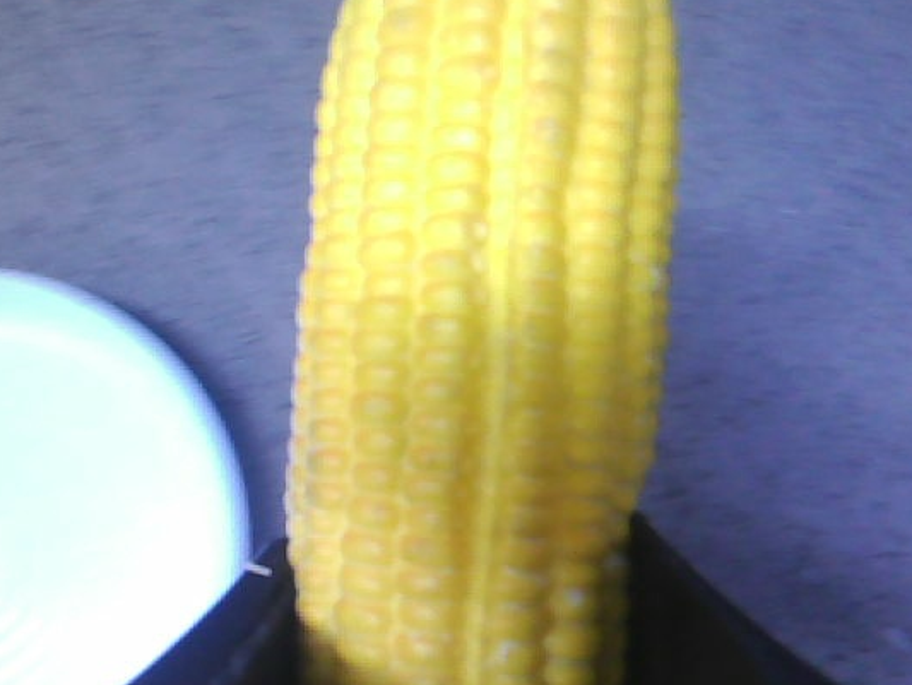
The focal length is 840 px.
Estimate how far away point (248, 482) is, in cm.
26.8
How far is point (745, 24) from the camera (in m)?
0.314
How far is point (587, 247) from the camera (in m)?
0.095
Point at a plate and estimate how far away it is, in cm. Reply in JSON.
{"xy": [79, 516], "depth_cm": 26.4}
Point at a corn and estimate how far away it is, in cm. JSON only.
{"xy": [481, 314], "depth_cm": 9.1}
